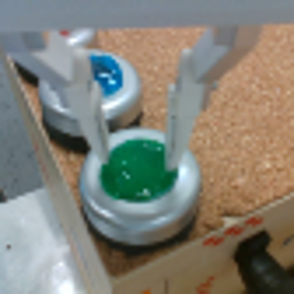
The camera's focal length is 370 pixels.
- Set the gripper width for the small round green-capped lamp at column 134, row 197: how wide is it? Answer in a sentence.
- Measured across, the small round green-capped lamp at column 134, row 197 comes to 6.1 centimetres.
- In this picture, how far from the camera is the small round green-capped lamp at column 134, row 197? Answer in a sentence.
- By my estimate, the small round green-capped lamp at column 134, row 197 is 18.4 centimetres from the camera.
